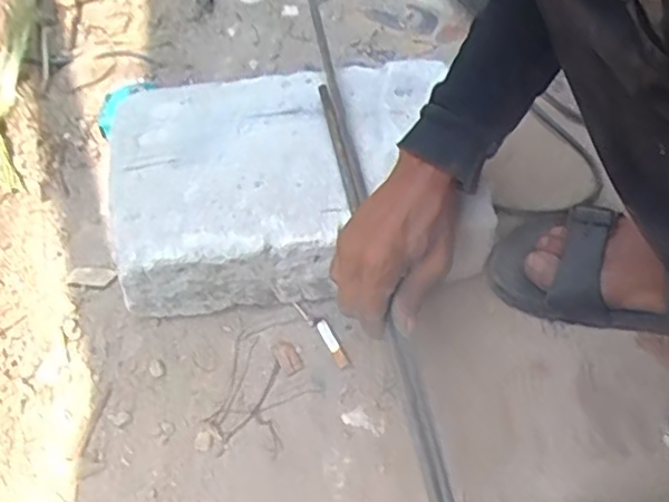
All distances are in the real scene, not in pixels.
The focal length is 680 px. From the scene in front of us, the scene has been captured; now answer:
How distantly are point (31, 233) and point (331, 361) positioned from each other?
326 millimetres

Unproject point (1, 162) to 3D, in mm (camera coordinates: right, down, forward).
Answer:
(-345, -92, 708)

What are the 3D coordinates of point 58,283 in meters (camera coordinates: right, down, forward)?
(-0.264, 0.032, 0.655)

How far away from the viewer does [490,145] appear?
19.52 inches

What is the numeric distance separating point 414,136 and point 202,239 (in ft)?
0.61

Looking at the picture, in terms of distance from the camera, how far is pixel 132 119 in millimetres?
634

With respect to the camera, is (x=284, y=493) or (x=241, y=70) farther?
(x=241, y=70)

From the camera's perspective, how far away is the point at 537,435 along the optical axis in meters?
0.56

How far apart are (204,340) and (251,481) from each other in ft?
0.44

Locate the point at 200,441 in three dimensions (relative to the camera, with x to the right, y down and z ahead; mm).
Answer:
(-112, 158, 568)

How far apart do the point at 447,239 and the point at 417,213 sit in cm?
3.3

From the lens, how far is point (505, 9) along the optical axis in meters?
0.48

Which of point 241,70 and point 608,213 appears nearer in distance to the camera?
point 608,213

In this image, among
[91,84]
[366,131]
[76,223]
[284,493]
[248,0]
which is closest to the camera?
[284,493]

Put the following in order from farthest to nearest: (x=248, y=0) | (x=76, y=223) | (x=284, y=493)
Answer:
(x=248, y=0), (x=76, y=223), (x=284, y=493)

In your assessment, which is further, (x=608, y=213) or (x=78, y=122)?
(x=78, y=122)

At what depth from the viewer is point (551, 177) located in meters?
0.71

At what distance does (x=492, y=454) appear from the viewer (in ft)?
1.82

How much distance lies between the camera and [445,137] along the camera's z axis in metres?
0.49

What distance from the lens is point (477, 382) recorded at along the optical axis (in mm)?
591

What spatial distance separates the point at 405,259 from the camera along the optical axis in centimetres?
47.7

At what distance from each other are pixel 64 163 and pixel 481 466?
52.5 cm

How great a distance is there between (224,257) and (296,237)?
5.9 cm
